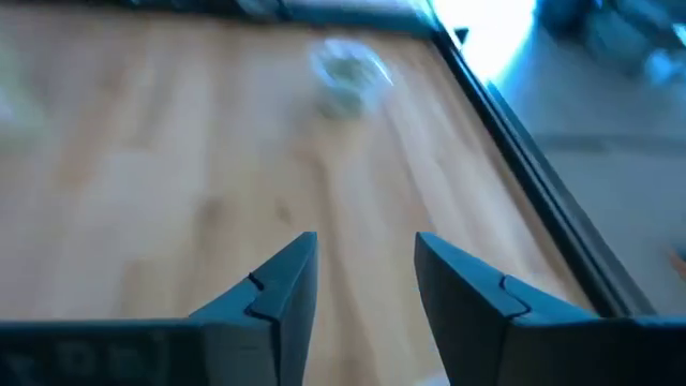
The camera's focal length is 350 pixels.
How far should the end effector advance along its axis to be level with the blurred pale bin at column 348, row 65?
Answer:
The approach depth from the fingertips to the blurred pale bin at column 348, row 65 is about 31.8 cm.
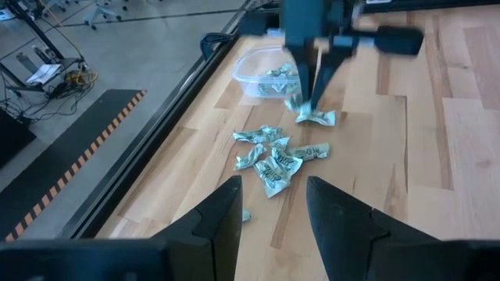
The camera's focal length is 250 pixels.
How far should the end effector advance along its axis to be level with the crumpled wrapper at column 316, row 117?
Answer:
The approach depth from the fingertips to the crumpled wrapper at column 316, row 117 is about 26.5 cm.
